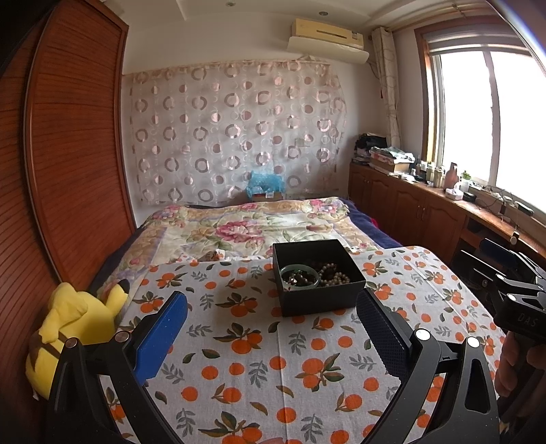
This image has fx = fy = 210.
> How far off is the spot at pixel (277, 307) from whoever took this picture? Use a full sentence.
From the lens, the spot at pixel (277, 307) is about 12.5 in away.
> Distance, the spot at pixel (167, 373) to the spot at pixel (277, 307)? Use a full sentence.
The spot at pixel (167, 373) and the spot at pixel (277, 307) are 7.7 in apart.
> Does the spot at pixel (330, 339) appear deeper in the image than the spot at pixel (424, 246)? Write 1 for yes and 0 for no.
0
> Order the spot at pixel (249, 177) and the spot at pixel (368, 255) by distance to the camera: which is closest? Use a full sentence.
Out of the spot at pixel (249, 177) and the spot at pixel (368, 255), closest to the camera is the spot at pixel (368, 255).
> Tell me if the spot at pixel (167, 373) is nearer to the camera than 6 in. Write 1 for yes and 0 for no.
0
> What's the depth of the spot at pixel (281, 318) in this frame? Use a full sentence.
The distance between the lens and the spot at pixel (281, 318) is 11.8 in.
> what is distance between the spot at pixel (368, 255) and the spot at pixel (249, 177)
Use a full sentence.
The straight-line distance between the spot at pixel (368, 255) and the spot at pixel (249, 177) is 73.2 in.
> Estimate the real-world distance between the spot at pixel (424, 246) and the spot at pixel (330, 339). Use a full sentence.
The distance from the spot at pixel (424, 246) to the spot at pixel (330, 339) is 58.0 in.
